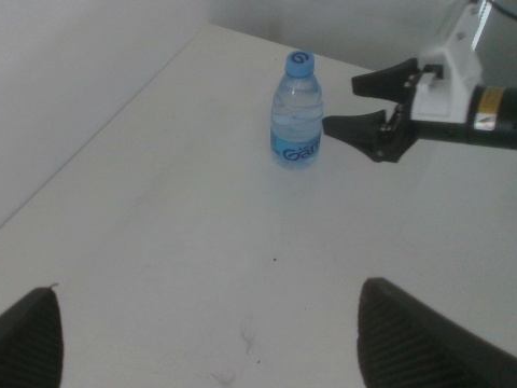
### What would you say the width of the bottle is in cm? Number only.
6.0

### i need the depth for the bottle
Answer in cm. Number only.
58.0

